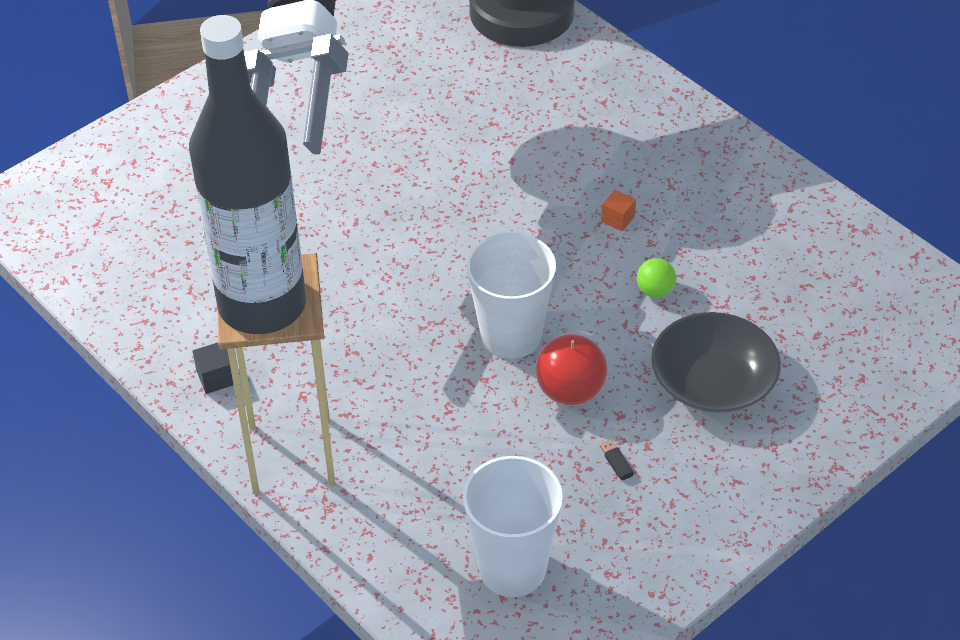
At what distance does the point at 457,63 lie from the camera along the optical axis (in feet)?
7.04

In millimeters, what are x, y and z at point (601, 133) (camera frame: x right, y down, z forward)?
(133, -203, 2067)

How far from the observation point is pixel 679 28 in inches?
123.87

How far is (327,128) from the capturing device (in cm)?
207.8

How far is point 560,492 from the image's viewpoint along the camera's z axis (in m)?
1.62

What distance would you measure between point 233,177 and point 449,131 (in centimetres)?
64.9

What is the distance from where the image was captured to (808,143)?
9.723ft

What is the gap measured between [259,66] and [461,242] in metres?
0.30

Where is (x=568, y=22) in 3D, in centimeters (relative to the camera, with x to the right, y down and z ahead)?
(10.1, -34.1, 216.9)

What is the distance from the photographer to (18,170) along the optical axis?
2.04m

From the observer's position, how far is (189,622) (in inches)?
94.82

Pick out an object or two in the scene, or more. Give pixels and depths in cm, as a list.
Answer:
- USB stick (616,460): 176.7 cm
- cup (511,276): 186.2 cm

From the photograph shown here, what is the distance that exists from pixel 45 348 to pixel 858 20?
143.3 cm

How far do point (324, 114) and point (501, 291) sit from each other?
260 mm

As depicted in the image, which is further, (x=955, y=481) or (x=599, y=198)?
(x=955, y=481)

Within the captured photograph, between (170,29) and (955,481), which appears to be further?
(170,29)

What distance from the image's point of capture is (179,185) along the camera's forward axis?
2.02 metres

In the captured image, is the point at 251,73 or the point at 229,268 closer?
the point at 229,268
